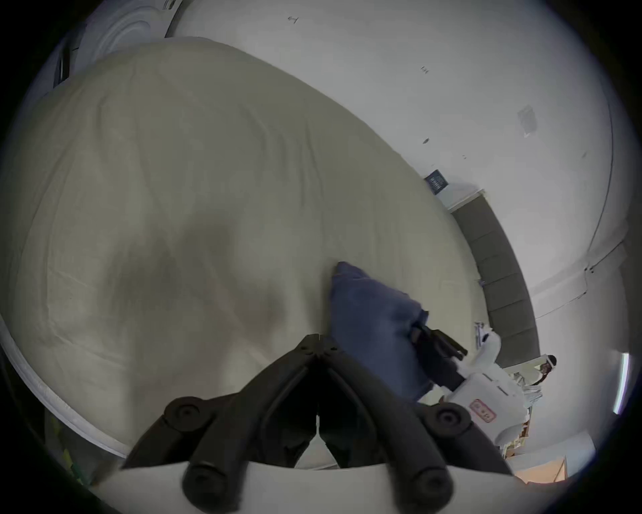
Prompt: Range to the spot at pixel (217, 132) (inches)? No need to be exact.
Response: 8 in

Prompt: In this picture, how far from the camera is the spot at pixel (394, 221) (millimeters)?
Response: 399 mm

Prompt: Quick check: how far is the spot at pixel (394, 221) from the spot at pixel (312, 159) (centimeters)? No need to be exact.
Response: 22 cm

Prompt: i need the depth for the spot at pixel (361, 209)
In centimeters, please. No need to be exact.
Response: 33 cm

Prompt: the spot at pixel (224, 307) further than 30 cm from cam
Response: no

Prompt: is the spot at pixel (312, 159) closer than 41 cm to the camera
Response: yes

